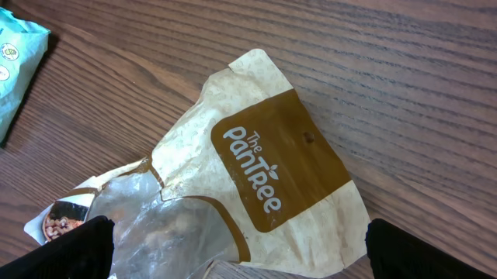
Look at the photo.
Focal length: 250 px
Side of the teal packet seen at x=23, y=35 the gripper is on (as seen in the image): right
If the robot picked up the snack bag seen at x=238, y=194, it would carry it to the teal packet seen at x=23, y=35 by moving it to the left in the frame.
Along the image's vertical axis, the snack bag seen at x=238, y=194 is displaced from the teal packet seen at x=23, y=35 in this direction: down.
